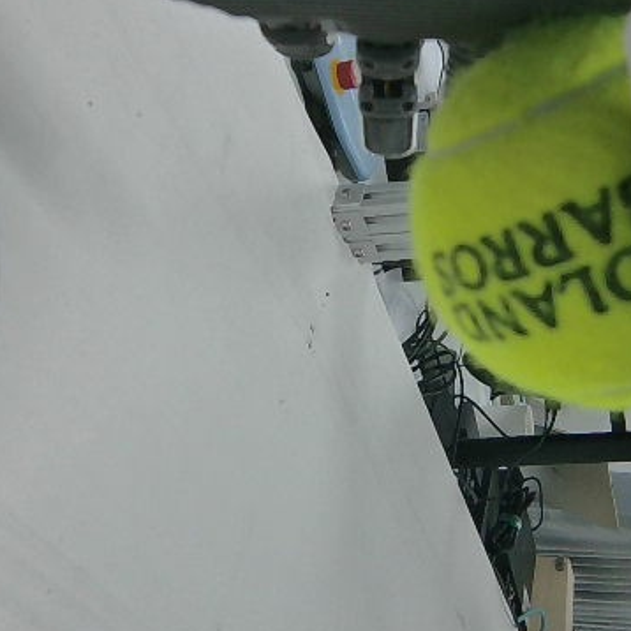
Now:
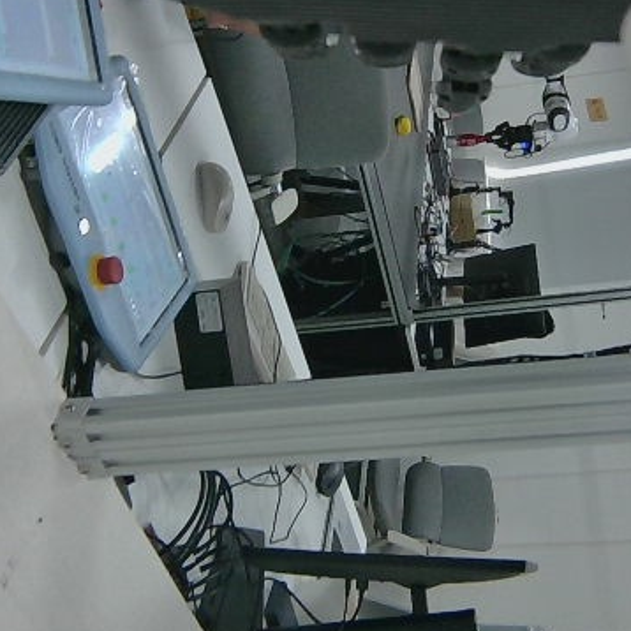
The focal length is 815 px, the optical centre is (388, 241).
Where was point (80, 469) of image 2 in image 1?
[353, 252]
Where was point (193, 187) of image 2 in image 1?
hidden
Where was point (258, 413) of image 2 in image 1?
hidden
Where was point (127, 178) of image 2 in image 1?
out of view
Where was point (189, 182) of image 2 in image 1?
hidden
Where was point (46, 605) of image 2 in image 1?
[335, 373]
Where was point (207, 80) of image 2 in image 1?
out of view
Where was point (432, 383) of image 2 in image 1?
out of view
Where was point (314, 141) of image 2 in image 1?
out of view
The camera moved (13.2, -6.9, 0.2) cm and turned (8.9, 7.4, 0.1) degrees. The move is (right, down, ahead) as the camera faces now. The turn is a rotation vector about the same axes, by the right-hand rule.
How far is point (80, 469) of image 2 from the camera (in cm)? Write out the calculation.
Match in image 1: (353, 252)
Lens distortion: small
With the camera's turn undone = (353, 252) rotated by (-8.9, -7.4, -0.1) degrees = (245, 381)
Parallax in x = 245 - 80 = 165 px
Pixels from centre = 245 - 388 = -143 px
Depth = (focal length * move right - pixels from centre * move ahead) / parallax = (815 * 13.2 - (-143) * 0.2) / 165 = (10758 - (-28.6)) / 165 = 10786.6 / 165 = 65.4 cm
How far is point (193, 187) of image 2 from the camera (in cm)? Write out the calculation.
Match in image 1: hidden, so can't triangulate
Estimated depth ~ 115.0 cm
